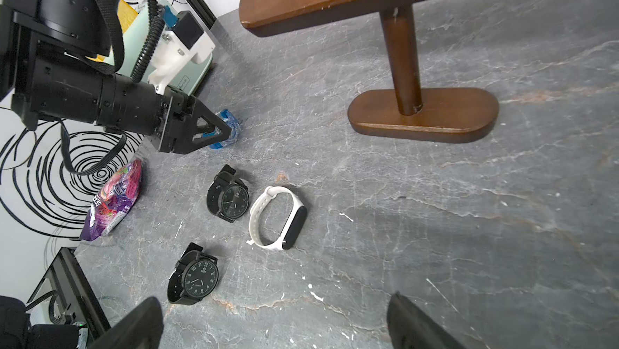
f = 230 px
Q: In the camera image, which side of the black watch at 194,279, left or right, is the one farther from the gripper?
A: left
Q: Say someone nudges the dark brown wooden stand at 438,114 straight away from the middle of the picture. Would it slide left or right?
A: right
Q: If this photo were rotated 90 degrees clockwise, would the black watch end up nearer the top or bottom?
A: top
